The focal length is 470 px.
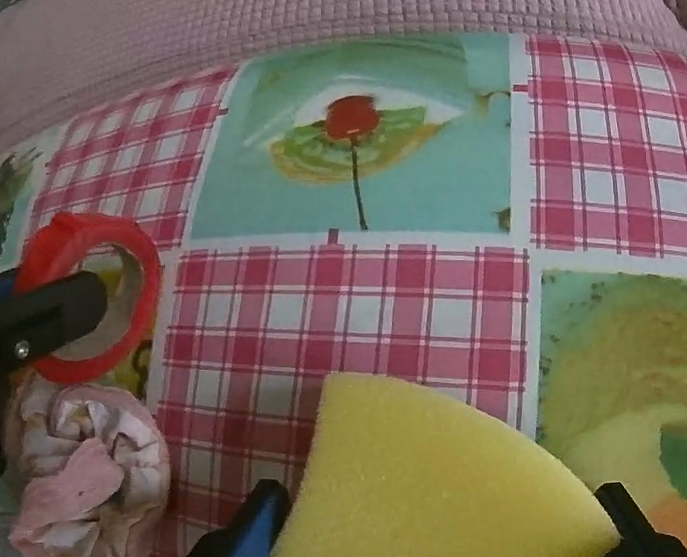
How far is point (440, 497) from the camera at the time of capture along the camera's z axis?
0.087 metres

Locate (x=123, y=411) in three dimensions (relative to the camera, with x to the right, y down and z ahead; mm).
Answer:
(-73, 39, 135)

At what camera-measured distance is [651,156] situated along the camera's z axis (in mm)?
127

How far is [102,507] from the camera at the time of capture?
129mm

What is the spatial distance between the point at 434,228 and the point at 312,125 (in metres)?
0.065

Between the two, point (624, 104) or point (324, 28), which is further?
point (324, 28)

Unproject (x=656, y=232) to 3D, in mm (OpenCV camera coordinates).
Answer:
(93, -18, 120)

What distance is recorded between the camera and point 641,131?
13.1 cm

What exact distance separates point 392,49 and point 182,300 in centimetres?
12.4

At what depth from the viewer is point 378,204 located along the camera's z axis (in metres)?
0.150

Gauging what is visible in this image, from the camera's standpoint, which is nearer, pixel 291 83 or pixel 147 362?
pixel 147 362

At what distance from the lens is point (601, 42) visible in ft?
0.498

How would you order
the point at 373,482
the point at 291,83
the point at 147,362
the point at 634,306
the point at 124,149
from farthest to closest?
1. the point at 124,149
2. the point at 291,83
3. the point at 147,362
4. the point at 634,306
5. the point at 373,482

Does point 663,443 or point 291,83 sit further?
point 291,83

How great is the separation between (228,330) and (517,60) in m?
0.141

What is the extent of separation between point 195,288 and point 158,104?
0.351ft

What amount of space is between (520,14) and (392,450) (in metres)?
0.213

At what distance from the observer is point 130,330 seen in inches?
6.09

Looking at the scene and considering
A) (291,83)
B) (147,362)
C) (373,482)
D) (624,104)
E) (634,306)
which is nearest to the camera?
(373,482)

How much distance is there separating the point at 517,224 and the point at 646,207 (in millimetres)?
43

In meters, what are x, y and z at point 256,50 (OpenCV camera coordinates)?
(-0.051, -0.123, 0.228)

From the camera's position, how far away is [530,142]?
141 millimetres

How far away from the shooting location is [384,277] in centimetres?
14.1
